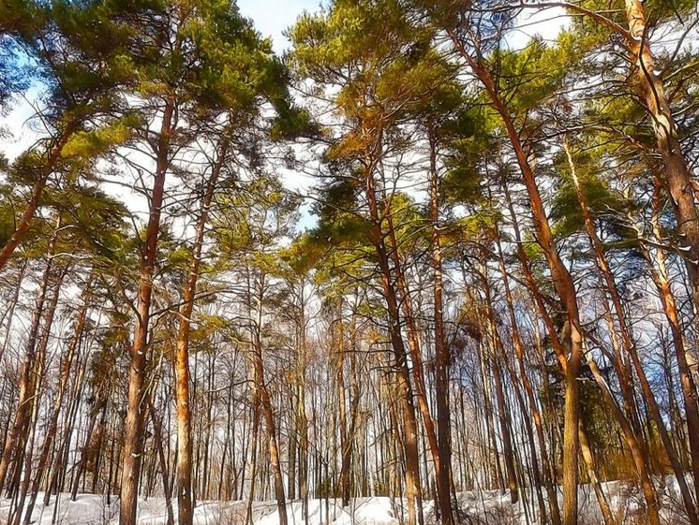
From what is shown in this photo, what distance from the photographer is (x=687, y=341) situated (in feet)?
49.1

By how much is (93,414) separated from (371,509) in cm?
1035

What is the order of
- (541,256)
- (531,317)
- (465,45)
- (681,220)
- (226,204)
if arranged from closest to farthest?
1. (681,220)
2. (465,45)
3. (226,204)
4. (541,256)
5. (531,317)

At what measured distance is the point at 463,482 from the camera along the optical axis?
22.8 metres

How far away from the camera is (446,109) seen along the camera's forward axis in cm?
855

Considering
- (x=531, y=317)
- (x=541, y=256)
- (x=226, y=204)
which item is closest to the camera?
(x=226, y=204)

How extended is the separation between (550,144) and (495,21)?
347 centimetres

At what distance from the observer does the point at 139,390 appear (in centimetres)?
688

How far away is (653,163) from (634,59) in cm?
257

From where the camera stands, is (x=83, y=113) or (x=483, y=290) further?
(x=483, y=290)

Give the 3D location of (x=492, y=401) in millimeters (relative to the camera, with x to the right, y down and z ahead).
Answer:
(6075, 5947, 20667)

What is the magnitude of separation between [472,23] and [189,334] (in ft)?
24.5

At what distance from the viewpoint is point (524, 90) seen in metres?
8.16

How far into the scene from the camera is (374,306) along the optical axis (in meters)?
12.1

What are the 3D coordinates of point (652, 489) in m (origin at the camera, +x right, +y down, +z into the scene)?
(6.04, 4.56, 9.73)

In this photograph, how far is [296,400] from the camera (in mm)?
18234

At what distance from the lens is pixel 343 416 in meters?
16.5

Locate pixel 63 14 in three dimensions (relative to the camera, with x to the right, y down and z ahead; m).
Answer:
(-4.07, -3.52, 6.82)

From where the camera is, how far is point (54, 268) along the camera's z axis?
1224 cm

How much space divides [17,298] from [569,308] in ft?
46.1

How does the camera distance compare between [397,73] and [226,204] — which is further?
[226,204]

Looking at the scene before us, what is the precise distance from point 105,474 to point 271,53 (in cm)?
2548

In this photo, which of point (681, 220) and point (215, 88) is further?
point (215, 88)
